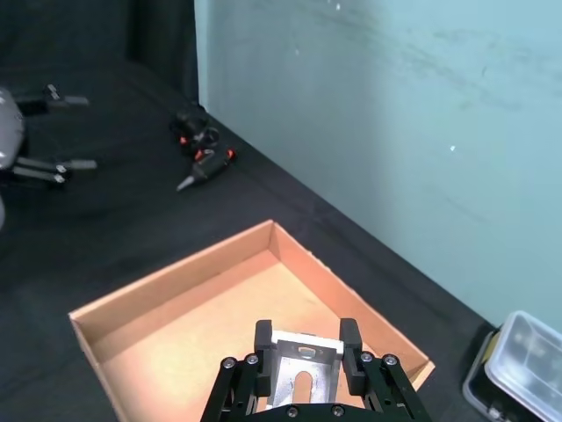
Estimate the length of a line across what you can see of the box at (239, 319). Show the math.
Physical size ≈ 23.0 cm
Edges: (80, 343), (364, 301)
Apparent size = √((364 - 80)² + (343 - 301)²) = 287 px
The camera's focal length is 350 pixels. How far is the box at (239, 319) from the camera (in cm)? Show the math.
Distance from the camera = focal length · physical size / apparent size = 350 · 23.0 / 287 = 28.0 cm
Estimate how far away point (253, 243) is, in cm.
36.4
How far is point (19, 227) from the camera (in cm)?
34.9
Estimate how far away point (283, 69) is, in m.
0.831
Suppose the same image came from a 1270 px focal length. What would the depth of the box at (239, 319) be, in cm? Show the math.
Distance from the camera = focal length · physical size / apparent size = 1270 · 23.0 / 287 = 101.8 cm
